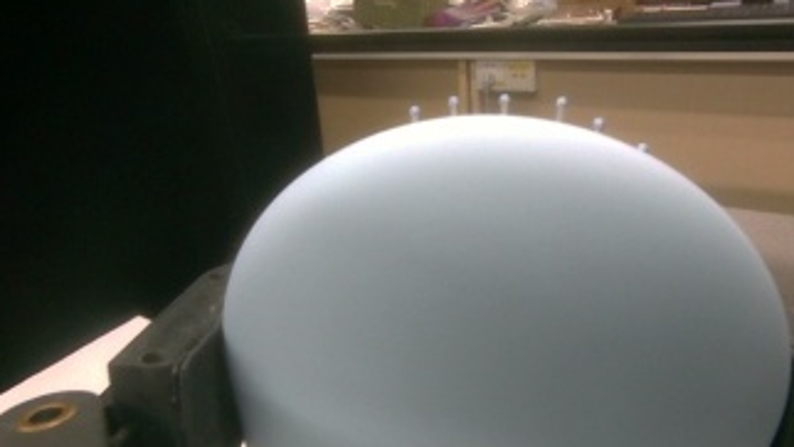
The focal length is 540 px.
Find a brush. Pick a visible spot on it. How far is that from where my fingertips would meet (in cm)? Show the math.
Where the fingertips would meet: pixel (455, 285), depth: about 11.2 cm
Brush: pixel (509, 329), depth: about 6.5 cm
Ahead = object depth - fingertip depth = 6.5 - 11.2 = -4.7 cm
Right of the fingertips: about 0.3 cm
Down from the fingertips: about 0.3 cm
Straight-line distance = sqrt(ahead^2 + right^2 + down^2) = sqrt((-4.7)^2 + 0.3^2 + 0.3^2) = 4.7 cm
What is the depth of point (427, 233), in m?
0.067
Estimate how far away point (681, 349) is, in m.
0.065
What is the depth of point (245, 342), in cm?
7.6
